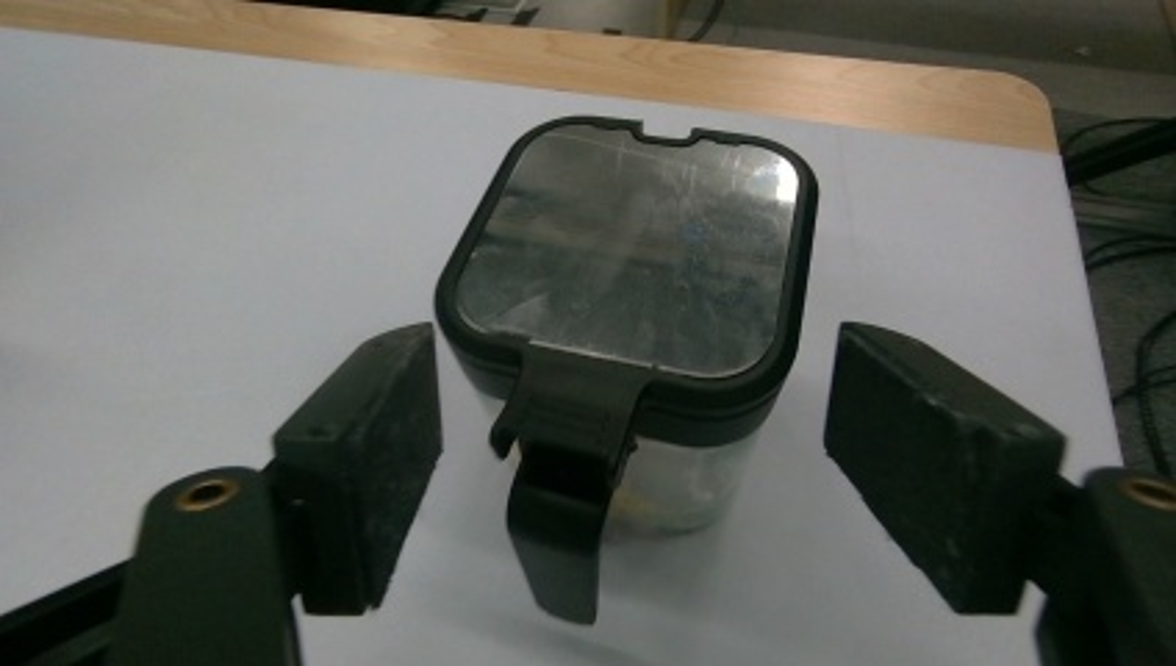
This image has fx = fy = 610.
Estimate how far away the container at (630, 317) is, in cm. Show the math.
Real span ≈ 6.7 cm
Edge pixels: (446, 271), (757, 424)
Span in pixels = √((757 - 446)² + (424 - 271)²) = 347 px
Distance = focal length · real span / span in pixels = 610 · 6.7 / 347 = 11.8 cm
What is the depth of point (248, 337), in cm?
22.8
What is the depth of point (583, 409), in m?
0.10
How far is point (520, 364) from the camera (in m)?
0.11
